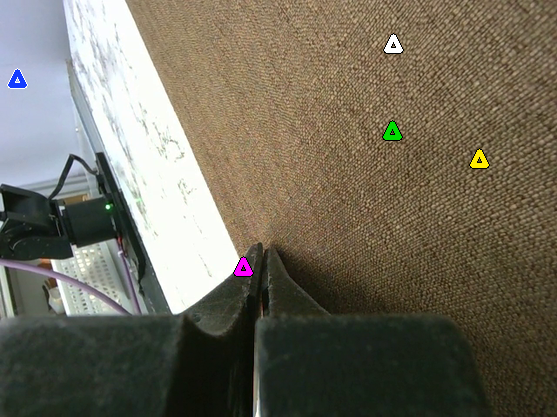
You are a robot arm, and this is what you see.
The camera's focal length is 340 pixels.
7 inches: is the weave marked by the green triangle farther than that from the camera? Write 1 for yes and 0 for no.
0
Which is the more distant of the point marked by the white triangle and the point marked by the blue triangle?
the point marked by the blue triangle
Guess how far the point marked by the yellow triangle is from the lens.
I'd estimate 2.7 inches.
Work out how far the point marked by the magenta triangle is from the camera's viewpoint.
Approximately 4.6 inches.
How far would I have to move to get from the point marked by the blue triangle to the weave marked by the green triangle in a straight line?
It comes to 26.9 inches.
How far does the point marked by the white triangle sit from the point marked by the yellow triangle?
I get 1.3 inches.
